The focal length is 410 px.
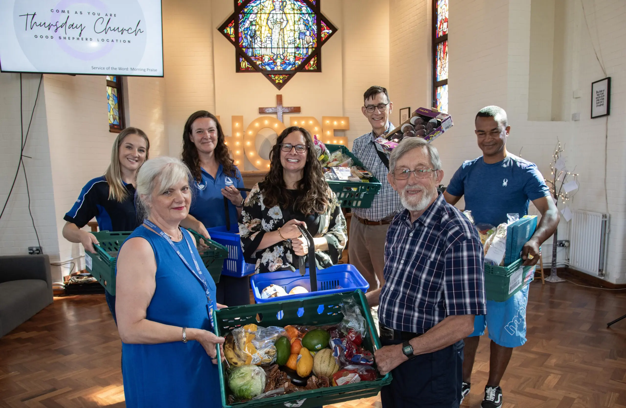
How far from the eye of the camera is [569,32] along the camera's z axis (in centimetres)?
589

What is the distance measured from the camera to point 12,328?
4191 mm

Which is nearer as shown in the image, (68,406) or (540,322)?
(68,406)

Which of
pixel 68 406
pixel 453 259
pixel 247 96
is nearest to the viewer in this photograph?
pixel 453 259

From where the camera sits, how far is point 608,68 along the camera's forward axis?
16.9ft

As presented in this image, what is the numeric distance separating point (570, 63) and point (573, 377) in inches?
184

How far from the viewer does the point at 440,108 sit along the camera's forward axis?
7.61 m

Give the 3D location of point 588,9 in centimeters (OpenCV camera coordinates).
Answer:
(365, -257, 548)

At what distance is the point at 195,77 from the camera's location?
348 inches

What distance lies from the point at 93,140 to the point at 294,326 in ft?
19.6

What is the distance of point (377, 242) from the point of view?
10.6 feet

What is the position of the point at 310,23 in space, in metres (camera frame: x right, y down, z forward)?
(-0.05, -3.97, 9.12)

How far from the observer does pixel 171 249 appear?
1537 millimetres

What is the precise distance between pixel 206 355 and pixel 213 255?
0.53 metres

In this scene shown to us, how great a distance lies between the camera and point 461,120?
6570 millimetres

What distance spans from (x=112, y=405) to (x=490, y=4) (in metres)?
6.54

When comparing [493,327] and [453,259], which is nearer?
[453,259]

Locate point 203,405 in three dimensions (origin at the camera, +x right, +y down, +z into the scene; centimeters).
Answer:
(-42, 78, 160)

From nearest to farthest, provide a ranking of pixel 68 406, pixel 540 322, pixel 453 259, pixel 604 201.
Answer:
pixel 453 259 < pixel 68 406 < pixel 540 322 < pixel 604 201

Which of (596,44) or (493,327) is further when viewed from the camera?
(596,44)

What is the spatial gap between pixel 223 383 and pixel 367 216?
2174 millimetres

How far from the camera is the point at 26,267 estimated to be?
485 centimetres

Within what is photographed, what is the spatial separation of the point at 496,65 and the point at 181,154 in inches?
193
